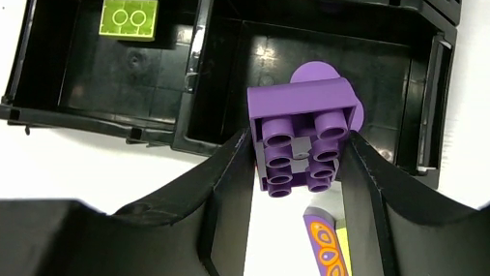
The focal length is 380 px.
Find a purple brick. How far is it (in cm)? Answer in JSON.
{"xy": [302, 120], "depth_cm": 12.1}
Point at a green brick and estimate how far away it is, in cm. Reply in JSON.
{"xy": [128, 18], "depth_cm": 31.4}
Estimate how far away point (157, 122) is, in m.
0.323
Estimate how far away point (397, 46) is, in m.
0.312
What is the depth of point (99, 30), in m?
0.340
